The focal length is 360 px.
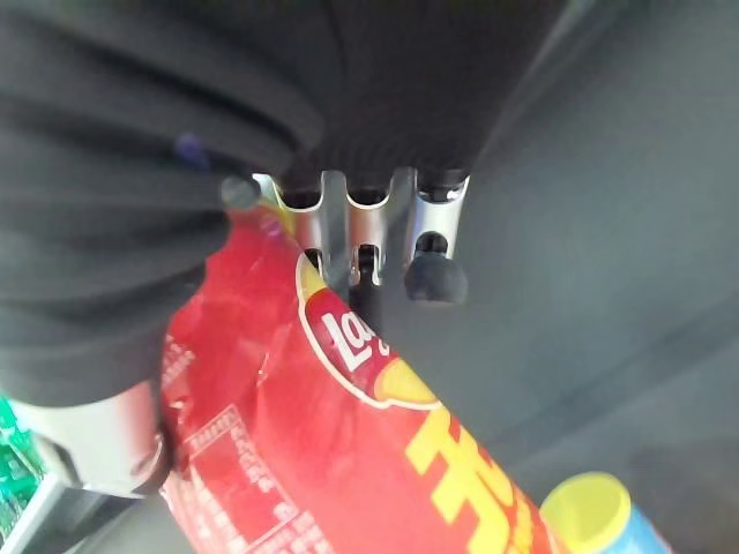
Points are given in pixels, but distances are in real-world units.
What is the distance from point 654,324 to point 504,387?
161 millimetres

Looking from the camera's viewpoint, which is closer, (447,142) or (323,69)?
(323,69)

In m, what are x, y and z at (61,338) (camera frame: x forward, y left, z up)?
(0.058, 0.046, -0.007)

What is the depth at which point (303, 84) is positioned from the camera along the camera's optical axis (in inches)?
2.55

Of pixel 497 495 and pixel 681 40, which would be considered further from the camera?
pixel 681 40

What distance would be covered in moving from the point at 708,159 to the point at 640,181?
0.05m

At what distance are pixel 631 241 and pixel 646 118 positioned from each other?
10.8 cm

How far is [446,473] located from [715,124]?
0.39 meters

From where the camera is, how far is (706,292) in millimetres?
330

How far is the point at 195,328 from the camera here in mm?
99

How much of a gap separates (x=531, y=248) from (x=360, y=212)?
0.32 meters

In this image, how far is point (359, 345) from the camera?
99 millimetres

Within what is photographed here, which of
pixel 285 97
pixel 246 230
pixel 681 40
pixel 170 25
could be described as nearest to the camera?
pixel 170 25

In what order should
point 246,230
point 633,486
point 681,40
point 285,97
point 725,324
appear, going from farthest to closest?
point 633,486 > point 725,324 > point 681,40 > point 246,230 > point 285,97

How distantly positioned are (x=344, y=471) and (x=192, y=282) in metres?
0.06

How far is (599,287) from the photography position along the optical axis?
1.209 feet

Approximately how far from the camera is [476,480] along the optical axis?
0.09 meters

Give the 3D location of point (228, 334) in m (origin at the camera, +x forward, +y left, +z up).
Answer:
(0.098, 0.033, -0.011)

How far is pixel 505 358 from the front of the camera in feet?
1.41

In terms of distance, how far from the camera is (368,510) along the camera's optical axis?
3.29 inches

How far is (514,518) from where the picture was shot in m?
0.09

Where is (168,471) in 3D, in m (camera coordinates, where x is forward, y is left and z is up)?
(0.092, 0.046, -0.044)

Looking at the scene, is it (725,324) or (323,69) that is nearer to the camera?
(323,69)
